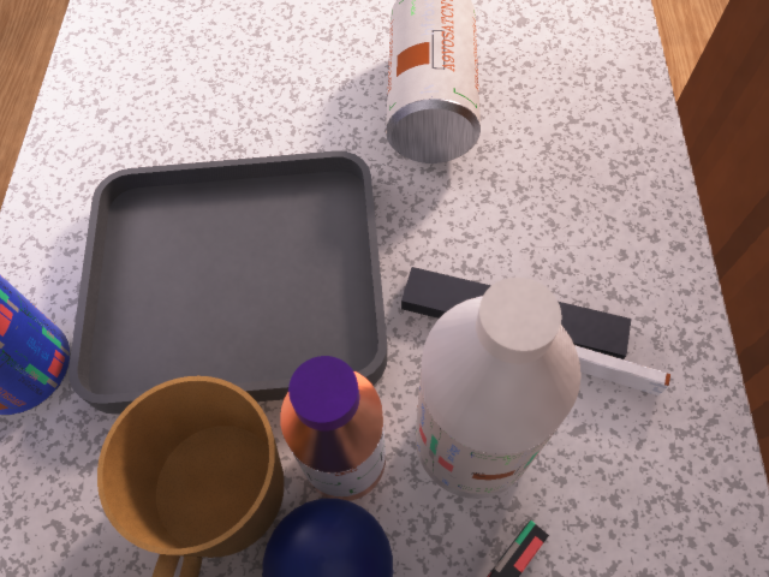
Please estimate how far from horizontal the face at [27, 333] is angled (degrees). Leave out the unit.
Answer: 90
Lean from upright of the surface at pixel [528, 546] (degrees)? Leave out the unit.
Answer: 90
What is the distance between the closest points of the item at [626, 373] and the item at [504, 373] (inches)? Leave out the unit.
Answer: 1.6
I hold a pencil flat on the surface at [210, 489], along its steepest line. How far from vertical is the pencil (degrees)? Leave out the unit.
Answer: 90
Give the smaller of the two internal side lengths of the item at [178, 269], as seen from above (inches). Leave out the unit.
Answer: 6.4
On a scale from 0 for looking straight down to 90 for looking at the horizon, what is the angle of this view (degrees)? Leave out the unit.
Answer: 27
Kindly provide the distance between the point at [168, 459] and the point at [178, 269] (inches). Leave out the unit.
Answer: 5.1
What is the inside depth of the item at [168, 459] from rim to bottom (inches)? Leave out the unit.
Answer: 2.6
